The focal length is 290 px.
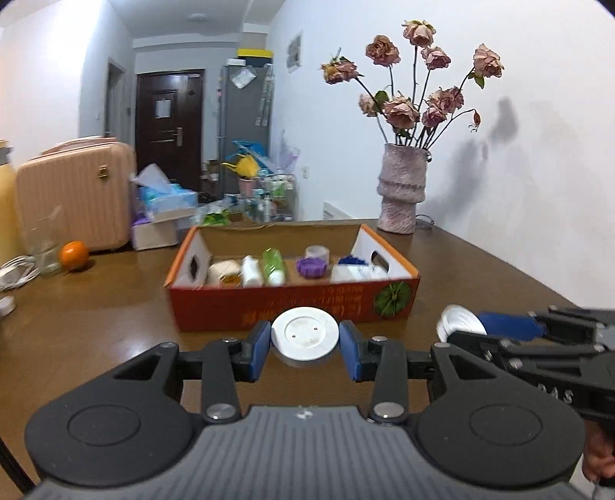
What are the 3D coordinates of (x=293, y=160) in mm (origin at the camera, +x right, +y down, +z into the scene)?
(-108, -792, 2269)

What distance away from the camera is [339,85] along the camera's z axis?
4.675ft

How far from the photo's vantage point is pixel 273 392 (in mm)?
266

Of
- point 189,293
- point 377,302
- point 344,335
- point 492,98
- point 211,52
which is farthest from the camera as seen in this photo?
point 211,52

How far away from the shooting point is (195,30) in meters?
3.05

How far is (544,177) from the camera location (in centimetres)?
49.0

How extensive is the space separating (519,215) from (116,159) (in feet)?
3.07

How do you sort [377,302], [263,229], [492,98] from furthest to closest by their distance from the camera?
[492,98], [263,229], [377,302]

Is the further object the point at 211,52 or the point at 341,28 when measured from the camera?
the point at 211,52

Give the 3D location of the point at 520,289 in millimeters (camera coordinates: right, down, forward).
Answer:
(458, 71, 492)

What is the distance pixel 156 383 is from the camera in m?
0.07

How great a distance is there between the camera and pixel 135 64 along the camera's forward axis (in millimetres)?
3229

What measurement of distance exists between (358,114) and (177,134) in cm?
381.9

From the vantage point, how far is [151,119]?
3.76 m

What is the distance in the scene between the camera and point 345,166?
4.887 ft

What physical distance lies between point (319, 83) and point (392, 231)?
1.42m

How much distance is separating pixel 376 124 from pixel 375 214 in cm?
41.4

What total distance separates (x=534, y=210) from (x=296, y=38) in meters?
2.33

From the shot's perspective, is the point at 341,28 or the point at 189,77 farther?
the point at 189,77

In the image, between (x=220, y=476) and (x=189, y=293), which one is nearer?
(x=220, y=476)

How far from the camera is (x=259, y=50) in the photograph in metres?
2.63

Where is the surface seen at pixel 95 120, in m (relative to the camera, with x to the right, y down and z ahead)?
(-2.264, -1.460, 2.188)

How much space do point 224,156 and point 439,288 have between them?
2886 millimetres
